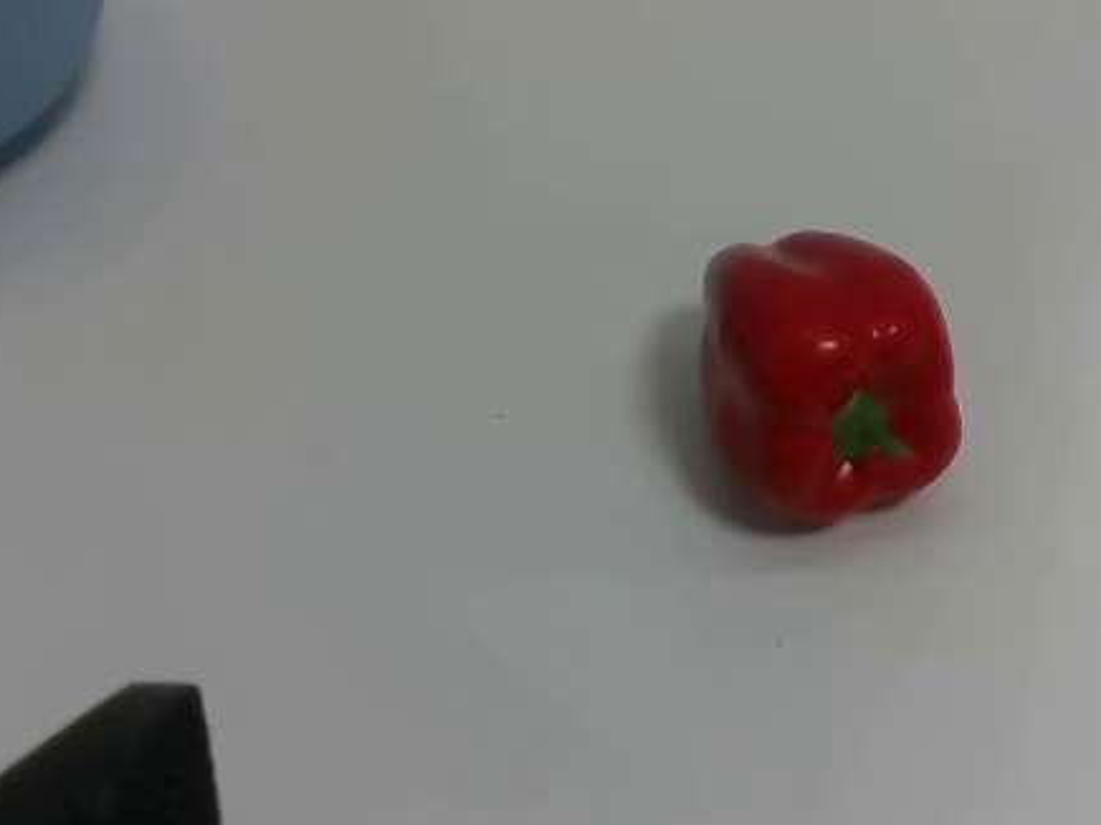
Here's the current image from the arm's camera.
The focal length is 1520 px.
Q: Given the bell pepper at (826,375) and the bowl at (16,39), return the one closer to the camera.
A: The closer one is the bell pepper.
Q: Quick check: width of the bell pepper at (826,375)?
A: That'd be about 74 mm.
